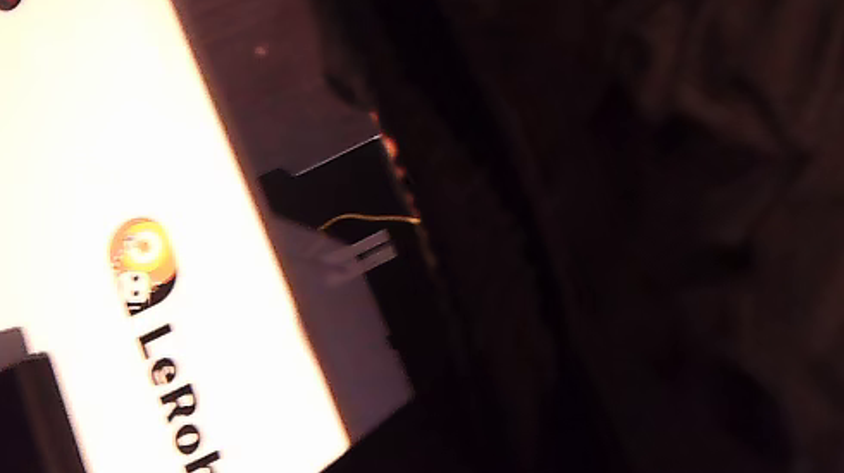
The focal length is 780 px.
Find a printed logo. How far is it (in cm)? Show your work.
Position in the image: (143, 260)
Endpoints: (129, 222), (156, 303)
Size in the image = sqrt((156 - 129)^2 + (303 - 222)^2) = 85 px
Real size: about 4.6 cm
Depth = focal length * real size / size in the image = 780 * 4.6 / 85 = 42.2 cm
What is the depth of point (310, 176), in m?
0.43
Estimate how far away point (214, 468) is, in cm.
39.4
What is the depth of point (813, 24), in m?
0.35
